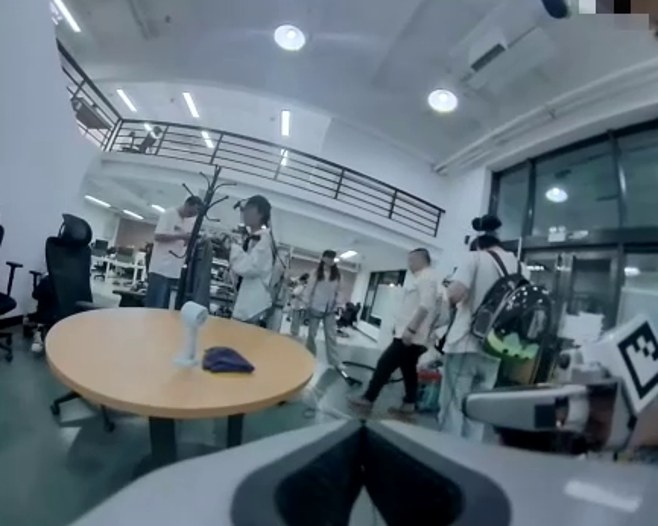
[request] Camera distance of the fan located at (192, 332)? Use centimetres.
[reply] 53 cm
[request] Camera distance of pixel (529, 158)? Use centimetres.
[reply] 306 cm
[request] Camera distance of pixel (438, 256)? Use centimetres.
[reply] 458 cm
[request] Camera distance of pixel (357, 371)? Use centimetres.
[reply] 284 cm
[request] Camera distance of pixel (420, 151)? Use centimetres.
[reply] 475 cm
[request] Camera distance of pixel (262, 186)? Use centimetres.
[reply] 377 cm
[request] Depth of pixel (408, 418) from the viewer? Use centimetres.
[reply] 162 cm
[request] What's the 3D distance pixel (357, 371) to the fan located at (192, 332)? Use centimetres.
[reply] 275 cm
